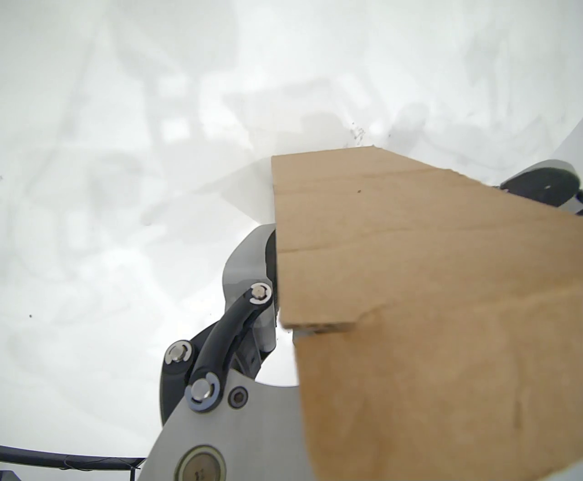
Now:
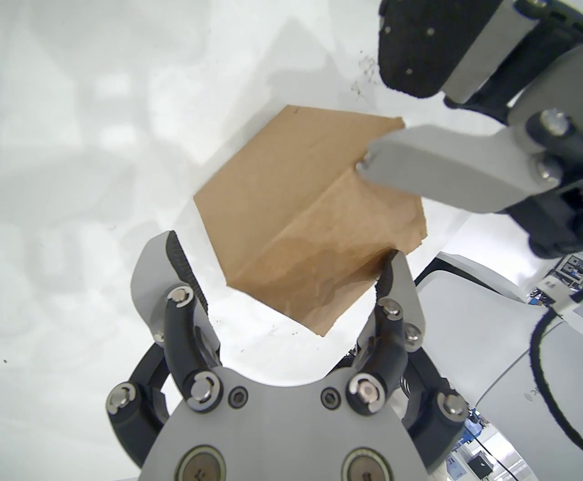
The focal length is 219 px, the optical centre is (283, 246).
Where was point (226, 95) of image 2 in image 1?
[248, 144]
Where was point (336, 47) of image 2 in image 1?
[334, 119]
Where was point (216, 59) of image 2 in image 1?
[245, 120]
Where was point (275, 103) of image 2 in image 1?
[283, 153]
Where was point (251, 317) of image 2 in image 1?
hidden
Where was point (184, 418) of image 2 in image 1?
on the gripper
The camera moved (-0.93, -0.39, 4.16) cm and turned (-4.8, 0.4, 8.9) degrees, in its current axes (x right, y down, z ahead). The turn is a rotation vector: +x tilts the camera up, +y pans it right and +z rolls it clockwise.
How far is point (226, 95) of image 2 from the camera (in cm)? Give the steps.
In image 1: (248, 144)
Lens distortion: small
With the camera's turn undone = (248, 144) rotated by (4.8, -0.4, -8.9) degrees = (227, 128)
Parallax in y = 128 - 95 = 33 px
Pixels from centre = 128 - 246 = -118 px
Depth = (focal length * move down - pixels from centre * move ahead) / parallax = (219 * (-0.39) - (-118) * 4.16) / 33 = (-85.41 - (-490.88)) / 33 = 405.47 / 33 = 12.3 cm
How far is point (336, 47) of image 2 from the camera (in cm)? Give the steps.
In image 1: (334, 119)
Lens distortion: too large to triangulate
Depth ~ 12.4 cm
